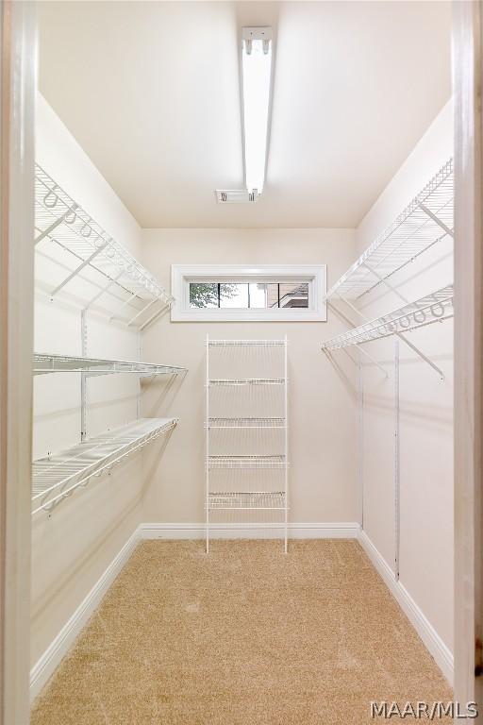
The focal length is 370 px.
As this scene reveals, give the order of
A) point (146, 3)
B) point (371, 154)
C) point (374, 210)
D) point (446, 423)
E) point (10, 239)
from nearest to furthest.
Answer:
1. point (10, 239)
2. point (146, 3)
3. point (446, 423)
4. point (371, 154)
5. point (374, 210)

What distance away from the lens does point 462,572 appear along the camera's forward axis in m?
0.54

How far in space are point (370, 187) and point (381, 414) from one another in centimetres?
142

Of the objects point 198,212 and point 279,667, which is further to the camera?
point 198,212

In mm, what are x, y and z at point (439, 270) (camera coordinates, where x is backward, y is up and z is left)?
(-1671, 411, -882)

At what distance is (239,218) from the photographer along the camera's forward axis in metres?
2.74

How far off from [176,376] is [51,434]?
1.42 metres

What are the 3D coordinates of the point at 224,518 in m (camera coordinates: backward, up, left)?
(-2.95, -1.23, 0.13)

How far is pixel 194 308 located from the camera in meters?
3.04

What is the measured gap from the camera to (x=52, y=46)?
129cm

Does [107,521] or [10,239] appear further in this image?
[107,521]

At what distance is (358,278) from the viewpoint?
7.59ft

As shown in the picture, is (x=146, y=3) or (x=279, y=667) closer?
(x=146, y=3)

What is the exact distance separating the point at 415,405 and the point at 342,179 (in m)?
1.35

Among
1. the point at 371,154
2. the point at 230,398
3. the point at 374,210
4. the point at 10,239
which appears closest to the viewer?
the point at 10,239

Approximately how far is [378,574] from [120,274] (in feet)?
7.85

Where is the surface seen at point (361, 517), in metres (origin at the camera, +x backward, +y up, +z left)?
(-2.83, -1.17, -0.91)

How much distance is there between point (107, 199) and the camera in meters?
2.24

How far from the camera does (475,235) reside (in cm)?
52

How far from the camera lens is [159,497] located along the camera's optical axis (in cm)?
295

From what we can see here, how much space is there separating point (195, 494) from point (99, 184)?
225cm

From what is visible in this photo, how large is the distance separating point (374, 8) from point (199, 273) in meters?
2.00

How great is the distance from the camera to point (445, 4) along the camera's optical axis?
1119 millimetres
